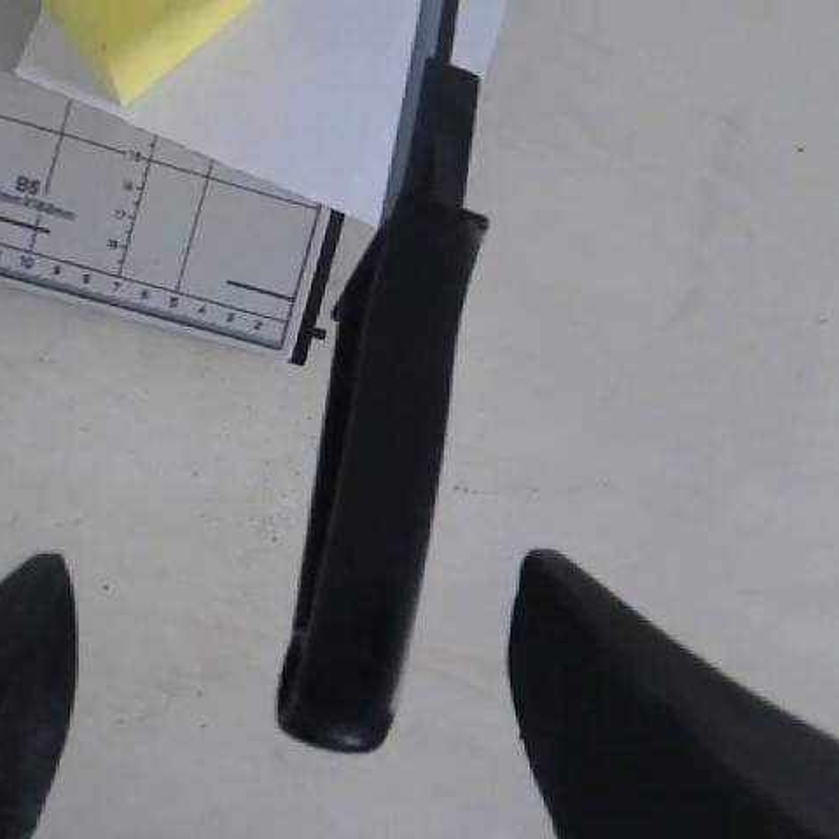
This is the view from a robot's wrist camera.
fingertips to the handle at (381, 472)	3 centimeters
